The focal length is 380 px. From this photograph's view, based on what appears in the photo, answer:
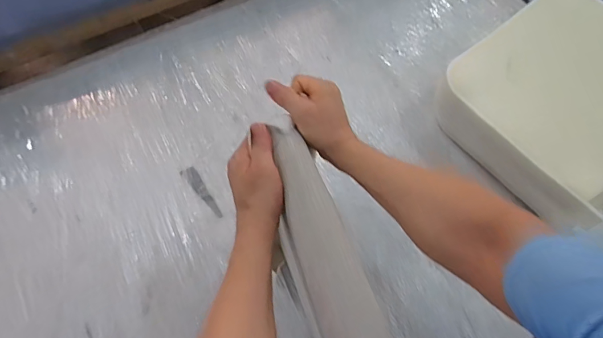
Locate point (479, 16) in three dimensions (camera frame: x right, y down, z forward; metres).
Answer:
(0.531, -0.456, 1.063)

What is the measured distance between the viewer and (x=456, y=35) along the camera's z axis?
1048 mm

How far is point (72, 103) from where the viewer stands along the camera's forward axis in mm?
1113

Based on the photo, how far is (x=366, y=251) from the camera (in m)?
0.834

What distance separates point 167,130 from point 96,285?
0.387m

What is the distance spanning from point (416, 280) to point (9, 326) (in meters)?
0.835

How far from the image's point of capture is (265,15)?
117.5 cm

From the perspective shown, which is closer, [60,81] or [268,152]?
[268,152]

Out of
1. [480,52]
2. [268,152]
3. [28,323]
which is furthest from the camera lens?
[28,323]

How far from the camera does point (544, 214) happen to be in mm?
771

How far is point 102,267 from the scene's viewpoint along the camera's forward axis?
0.909 metres

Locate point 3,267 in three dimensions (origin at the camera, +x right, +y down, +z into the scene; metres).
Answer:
(-0.634, 0.210, 0.933)

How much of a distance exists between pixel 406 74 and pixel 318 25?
317 mm

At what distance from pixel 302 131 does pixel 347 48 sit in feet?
2.210

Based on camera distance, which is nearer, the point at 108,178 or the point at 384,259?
the point at 384,259

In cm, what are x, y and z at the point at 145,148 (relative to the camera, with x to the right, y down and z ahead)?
(-38.4, -5.4, 102.1)

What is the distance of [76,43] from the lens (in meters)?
1.168

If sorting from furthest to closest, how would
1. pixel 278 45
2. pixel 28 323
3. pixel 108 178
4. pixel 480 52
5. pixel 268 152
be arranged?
pixel 278 45 > pixel 108 178 > pixel 28 323 > pixel 480 52 > pixel 268 152

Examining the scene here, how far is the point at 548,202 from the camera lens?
0.732 m

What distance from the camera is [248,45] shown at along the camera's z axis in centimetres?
112.6

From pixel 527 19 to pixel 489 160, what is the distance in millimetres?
345

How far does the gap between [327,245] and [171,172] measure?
0.667 meters

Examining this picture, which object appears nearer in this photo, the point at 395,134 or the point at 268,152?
the point at 268,152
